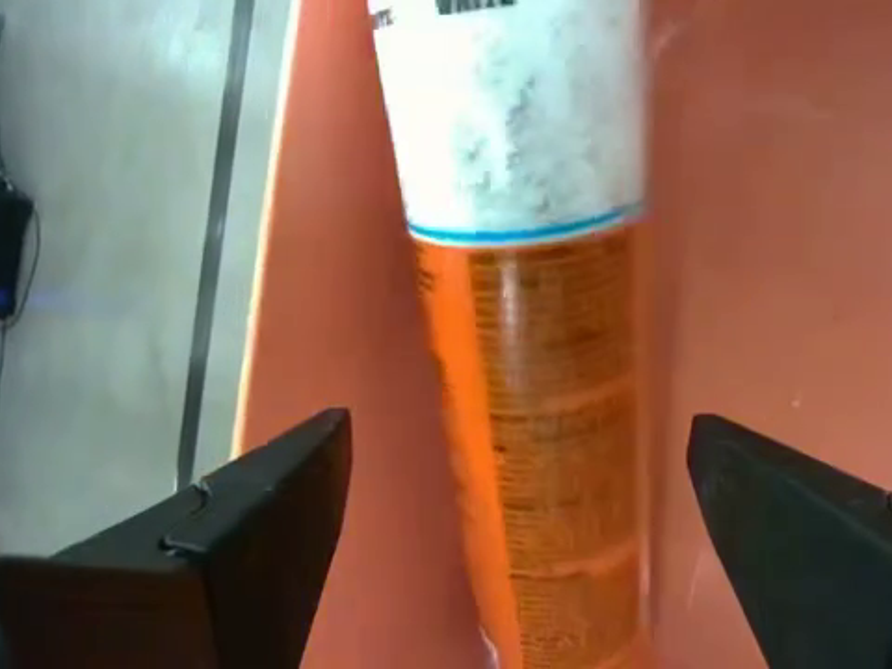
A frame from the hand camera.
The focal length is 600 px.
The sideways and vertical offset from the gripper's axis to the orange silicone sealant tube at (x=510, y=73) is 0.6 centimeters left and 6.2 centimeters up.
The camera's distance to the orange silicone sealant tube at (x=510, y=73) comes out to 8.8 centimeters.
